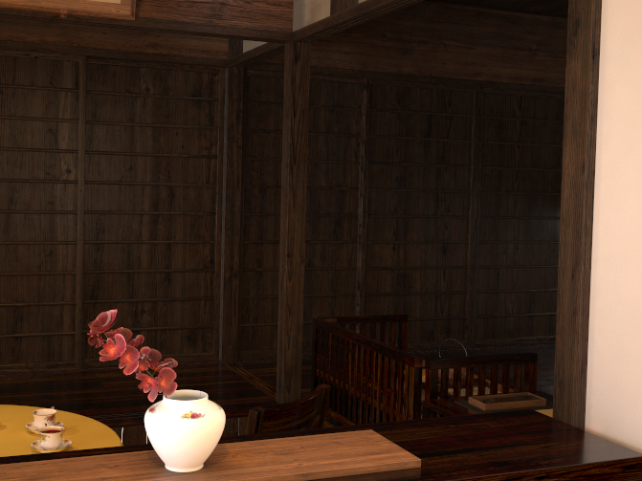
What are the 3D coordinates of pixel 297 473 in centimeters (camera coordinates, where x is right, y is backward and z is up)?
(-6, -198, -54)

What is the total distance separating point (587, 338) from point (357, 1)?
2196 millimetres

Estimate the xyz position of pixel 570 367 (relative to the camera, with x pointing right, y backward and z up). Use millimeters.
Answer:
(738, -2542, -376)

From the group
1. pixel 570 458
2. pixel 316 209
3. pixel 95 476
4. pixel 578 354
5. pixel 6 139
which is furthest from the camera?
pixel 316 209

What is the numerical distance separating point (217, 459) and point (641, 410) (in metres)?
1.15

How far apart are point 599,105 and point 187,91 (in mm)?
3617

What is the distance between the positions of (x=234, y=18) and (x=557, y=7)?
300 centimetres

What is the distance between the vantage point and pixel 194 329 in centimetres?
575

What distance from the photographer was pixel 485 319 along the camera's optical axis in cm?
664

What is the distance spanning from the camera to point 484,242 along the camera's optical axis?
258 inches

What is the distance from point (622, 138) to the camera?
2.39m

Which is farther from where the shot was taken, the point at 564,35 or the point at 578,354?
the point at 564,35

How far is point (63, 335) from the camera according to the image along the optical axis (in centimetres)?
536

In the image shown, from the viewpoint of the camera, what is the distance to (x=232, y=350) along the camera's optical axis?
19.0 feet

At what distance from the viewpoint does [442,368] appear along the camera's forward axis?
142 inches

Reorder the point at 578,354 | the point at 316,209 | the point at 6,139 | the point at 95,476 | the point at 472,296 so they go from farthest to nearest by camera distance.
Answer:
the point at 472,296 > the point at 316,209 > the point at 6,139 > the point at 578,354 > the point at 95,476

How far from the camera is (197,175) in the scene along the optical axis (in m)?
5.68

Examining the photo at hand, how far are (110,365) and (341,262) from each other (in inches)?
69.8

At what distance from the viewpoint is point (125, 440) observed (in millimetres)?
4371

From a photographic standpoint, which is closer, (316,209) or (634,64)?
(634,64)

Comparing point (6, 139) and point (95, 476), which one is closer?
point (95, 476)

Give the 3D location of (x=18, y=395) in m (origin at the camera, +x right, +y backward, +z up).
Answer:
(-1.70, -4.73, -0.87)

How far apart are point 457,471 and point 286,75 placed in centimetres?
301
